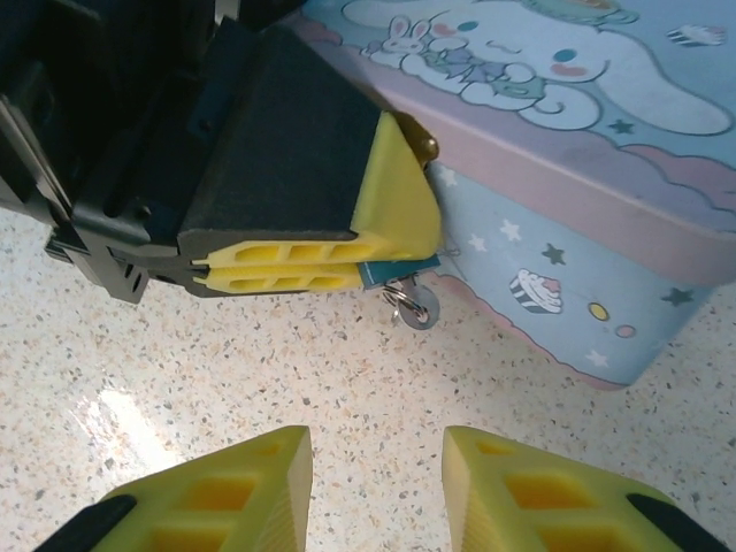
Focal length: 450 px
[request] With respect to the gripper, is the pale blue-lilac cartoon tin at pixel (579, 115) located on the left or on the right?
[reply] right
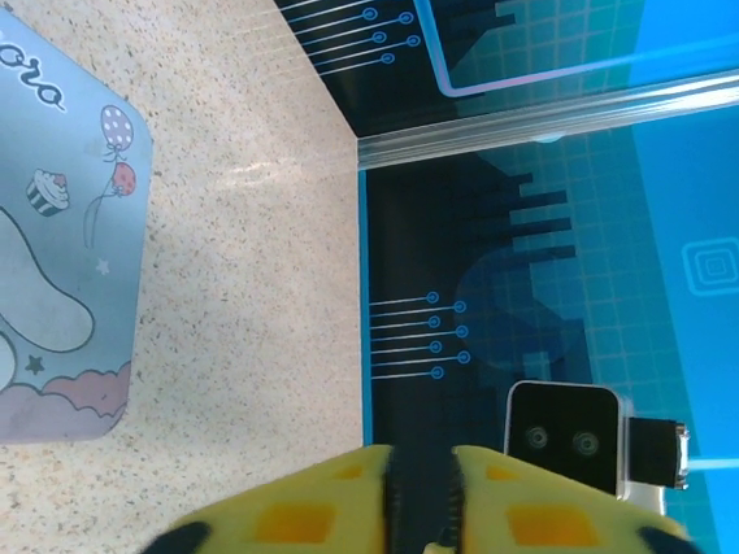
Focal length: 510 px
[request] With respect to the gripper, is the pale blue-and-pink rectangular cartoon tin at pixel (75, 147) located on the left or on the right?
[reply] left
